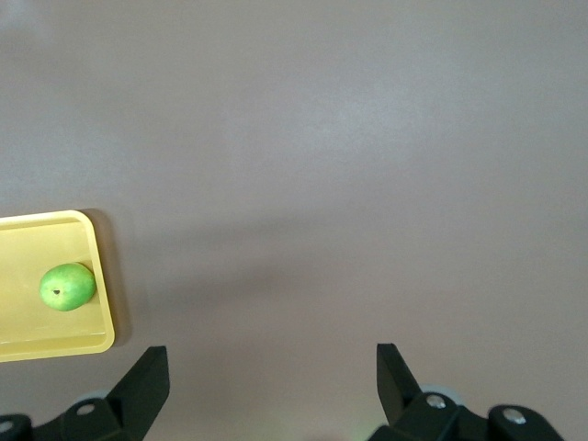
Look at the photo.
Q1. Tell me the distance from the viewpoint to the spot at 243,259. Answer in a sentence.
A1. Measured from the camera, the spot at 243,259 is 0.634 metres away.

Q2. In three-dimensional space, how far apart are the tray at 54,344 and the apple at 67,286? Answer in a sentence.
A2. The 3D distance between the tray at 54,344 and the apple at 67,286 comes to 0.157 metres.

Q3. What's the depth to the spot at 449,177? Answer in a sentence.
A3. Along the camera's viewing axis, the spot at 449,177 is 0.595 metres out.

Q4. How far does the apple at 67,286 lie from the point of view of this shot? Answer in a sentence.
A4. The camera's distance to the apple at 67,286 comes out to 0.591 metres.

